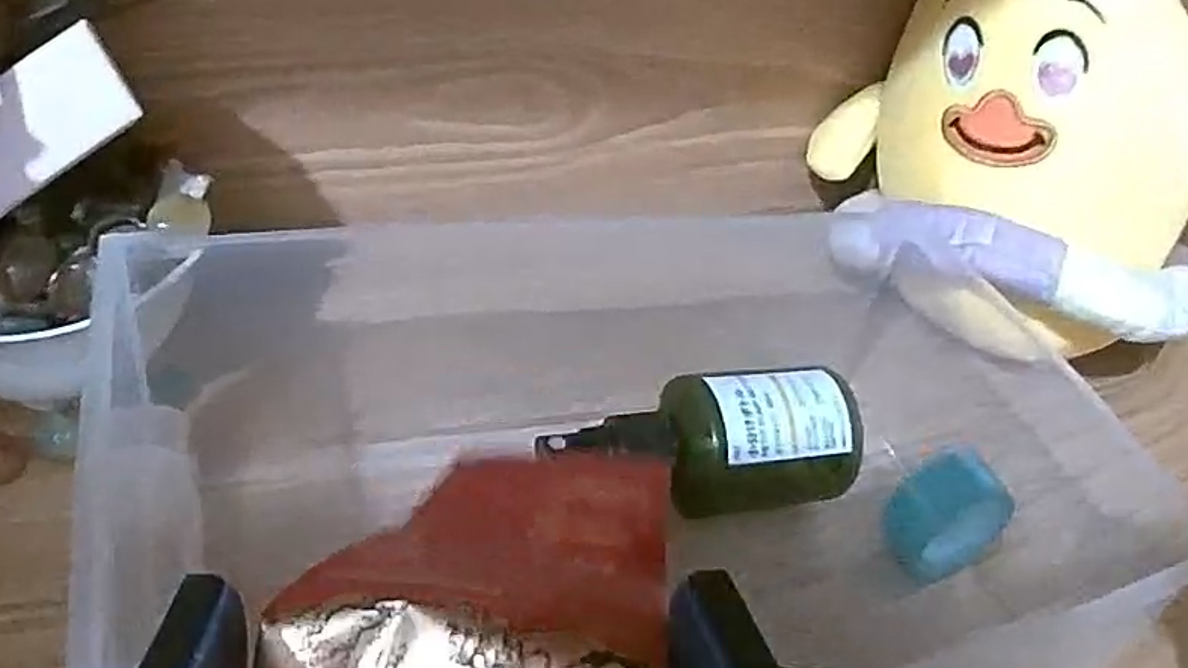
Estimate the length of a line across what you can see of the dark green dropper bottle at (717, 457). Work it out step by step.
Real size: about 4.0 cm
Endpoints: (710, 375), (722, 516)
Size in the image = sqrt((722 - 710)^2 + (516 - 375)^2) = 142 px
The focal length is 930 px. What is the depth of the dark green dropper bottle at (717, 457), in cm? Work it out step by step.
Depth = focal length * real size / size in the image = 930 * 4.0 / 142 = 26.2 cm
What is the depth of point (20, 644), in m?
0.216
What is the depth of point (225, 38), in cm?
30.7
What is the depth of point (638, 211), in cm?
40.8
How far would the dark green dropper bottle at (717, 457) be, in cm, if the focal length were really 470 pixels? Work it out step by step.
Depth = focal length * real size / size in the image = 470 * 4.0 / 142 = 13.2 cm
